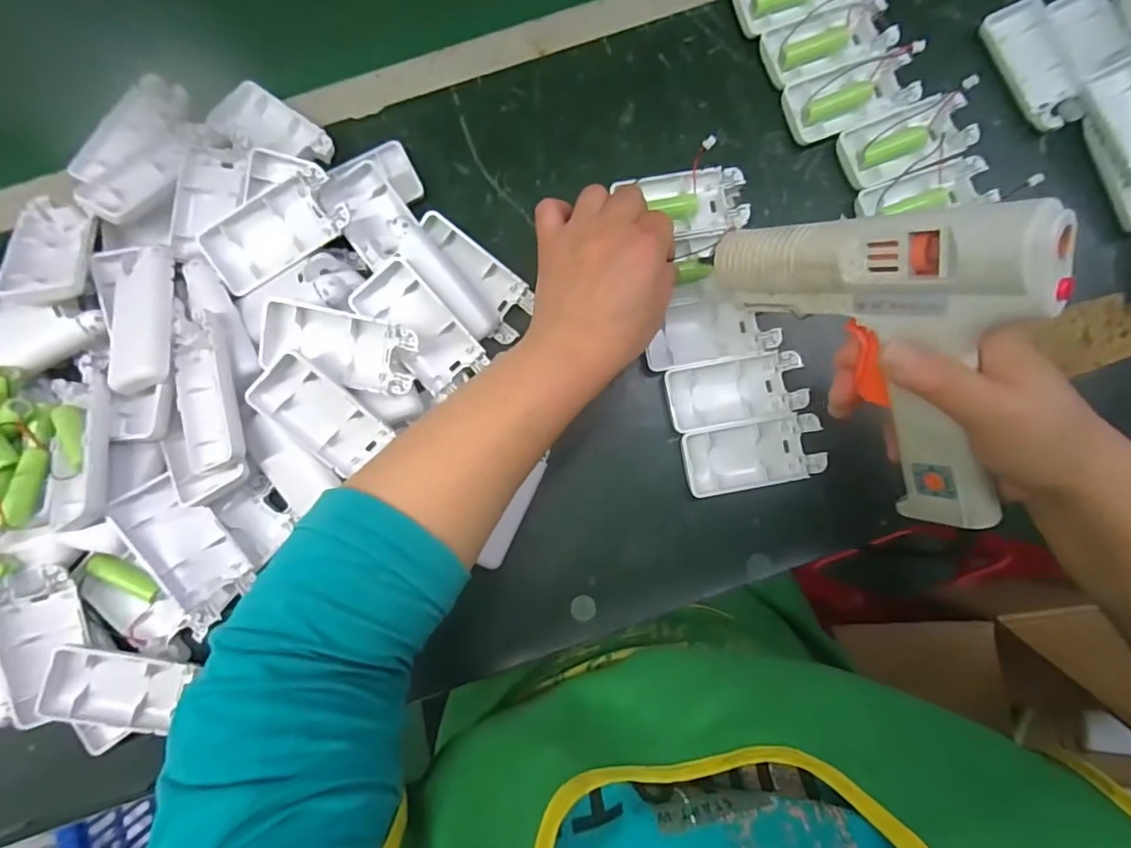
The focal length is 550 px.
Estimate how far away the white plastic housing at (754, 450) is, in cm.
38.1
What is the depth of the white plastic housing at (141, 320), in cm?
34.9
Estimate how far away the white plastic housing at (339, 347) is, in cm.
34.7
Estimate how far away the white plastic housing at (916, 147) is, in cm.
40.4
